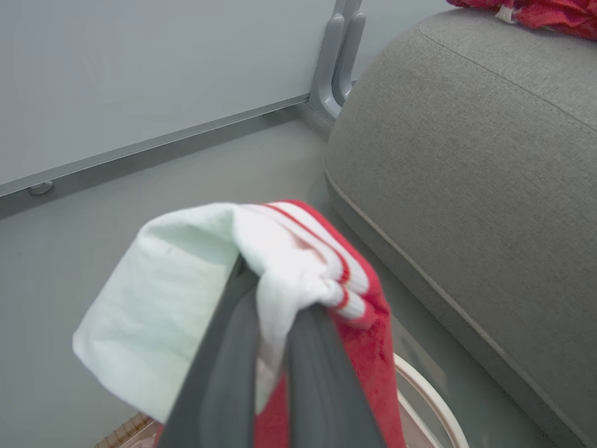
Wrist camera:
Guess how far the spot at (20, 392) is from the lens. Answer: approximately 30.5cm
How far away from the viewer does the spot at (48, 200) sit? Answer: approximately 44.8cm
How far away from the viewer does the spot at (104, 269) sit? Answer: approximately 41.0cm
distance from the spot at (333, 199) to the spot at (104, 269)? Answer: approximately 35.8cm
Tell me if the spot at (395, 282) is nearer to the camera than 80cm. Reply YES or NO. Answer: YES
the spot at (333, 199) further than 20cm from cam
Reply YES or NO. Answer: YES
